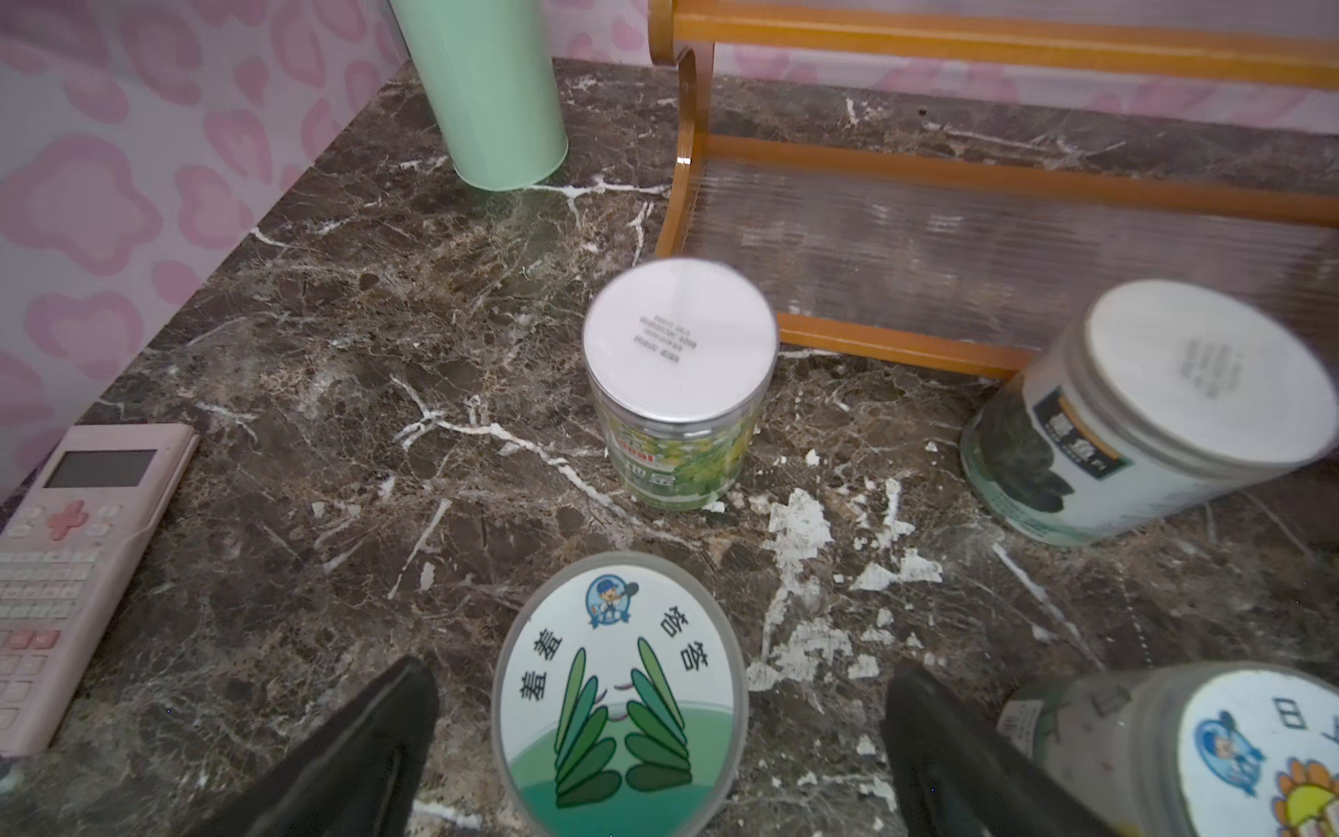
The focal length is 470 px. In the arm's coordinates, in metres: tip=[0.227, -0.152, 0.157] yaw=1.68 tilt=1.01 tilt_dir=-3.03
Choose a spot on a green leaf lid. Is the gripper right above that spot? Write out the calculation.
Green leaf lid: at (621, 692)
Where the gripper would land: (656, 692)
Gap right in the image ≈ -0.011 m
Gap up in the image ≈ 0.000 m
Image right, in the arm's axes = (cos(yaw), sin(yaw)) = (cos(1.68), sin(1.68)) = (-0.109, 0.994)
Image up, in the arm's axes = (-sin(yaw), cos(yaw)) = (-0.994, -0.109)
Move = gap right × image right + gap up × image up = -0.011 × (-0.109, 0.994) + 0.000 × (-0.994, -0.109) = (0.001, -0.011) m
Target = tip + move = (0.227, -0.152) + (0.001, -0.011) = (0.228, -0.163) m
Distance to move = √(0.001² + (-0.011)²) = 0.011 m
Lined up (within 0.02 m)? 0.011 < 0.02, so yes
